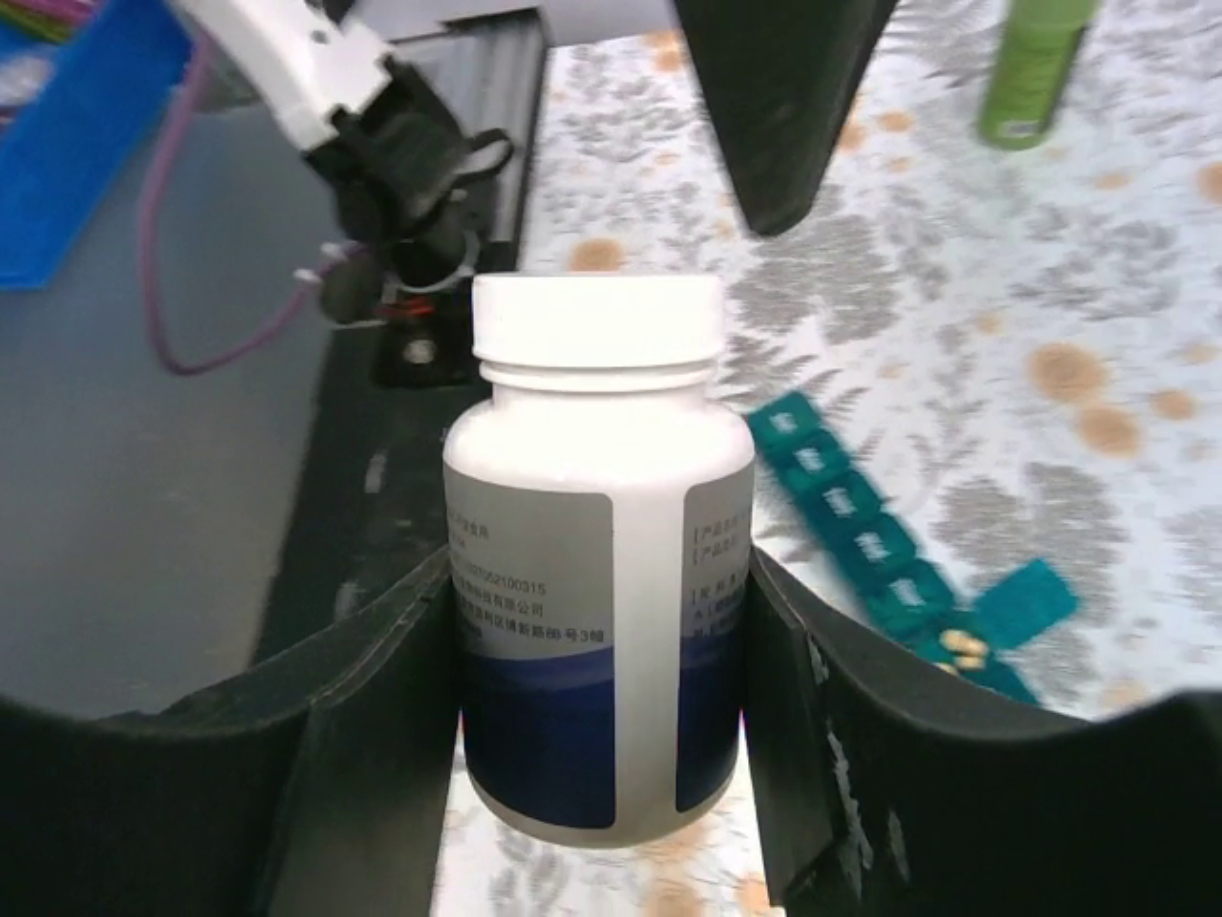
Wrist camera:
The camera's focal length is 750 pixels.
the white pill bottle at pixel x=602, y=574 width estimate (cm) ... 4.7
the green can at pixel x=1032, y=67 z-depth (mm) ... 455
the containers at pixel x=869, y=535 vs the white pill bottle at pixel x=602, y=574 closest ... white pill bottle
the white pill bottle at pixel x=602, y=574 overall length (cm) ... 8.5
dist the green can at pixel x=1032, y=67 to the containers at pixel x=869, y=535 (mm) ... 319
